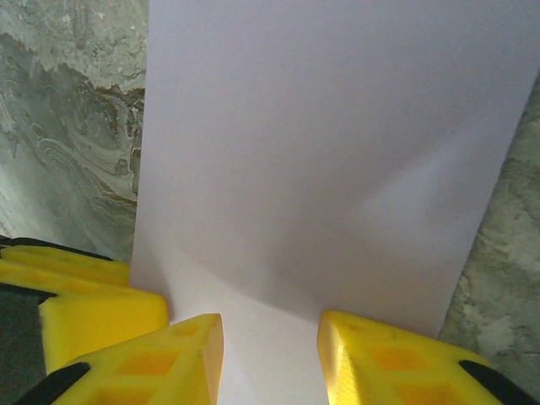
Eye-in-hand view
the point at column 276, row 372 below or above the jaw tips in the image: below
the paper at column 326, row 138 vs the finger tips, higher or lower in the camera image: higher
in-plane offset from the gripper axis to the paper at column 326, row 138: right 0.012 m and up 0.052 m
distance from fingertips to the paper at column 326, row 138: 0.054 m
